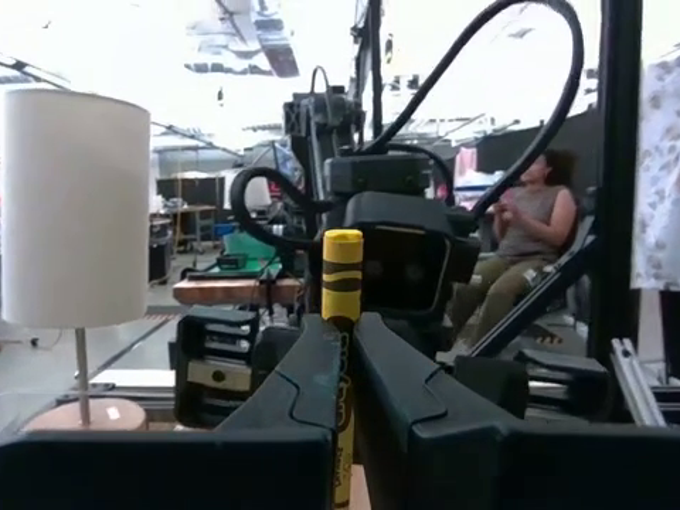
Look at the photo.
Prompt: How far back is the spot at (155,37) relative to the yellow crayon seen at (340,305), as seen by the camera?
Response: around 4.60 m

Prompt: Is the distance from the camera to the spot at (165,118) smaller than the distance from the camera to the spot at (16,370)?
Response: no

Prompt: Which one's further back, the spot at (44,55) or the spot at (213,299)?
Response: the spot at (44,55)

